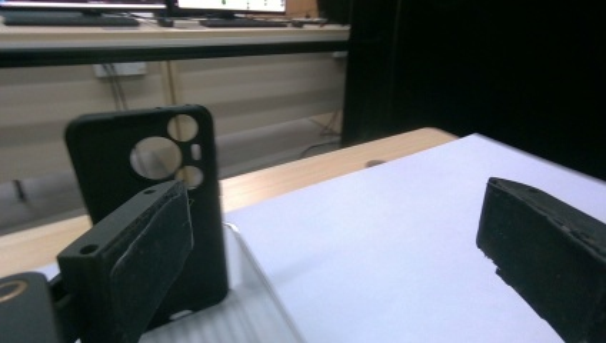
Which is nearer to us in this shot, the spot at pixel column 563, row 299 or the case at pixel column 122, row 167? spot at pixel column 563, row 299
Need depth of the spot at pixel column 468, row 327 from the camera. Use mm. 256
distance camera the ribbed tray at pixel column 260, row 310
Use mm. 258
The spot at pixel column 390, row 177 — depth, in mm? 463
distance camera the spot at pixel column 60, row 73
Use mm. 1078
